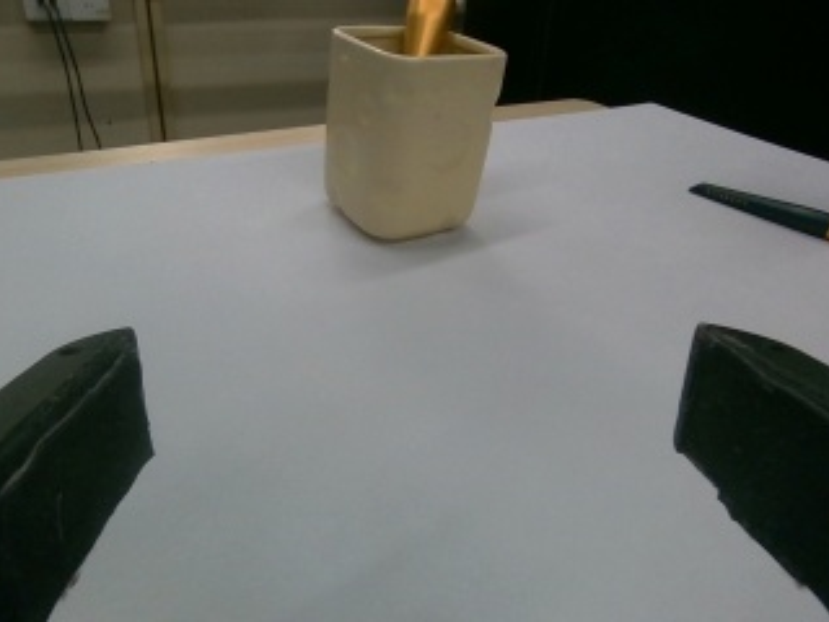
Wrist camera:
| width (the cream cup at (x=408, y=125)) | 3.8 inches |
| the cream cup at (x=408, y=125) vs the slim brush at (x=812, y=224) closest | the cream cup |
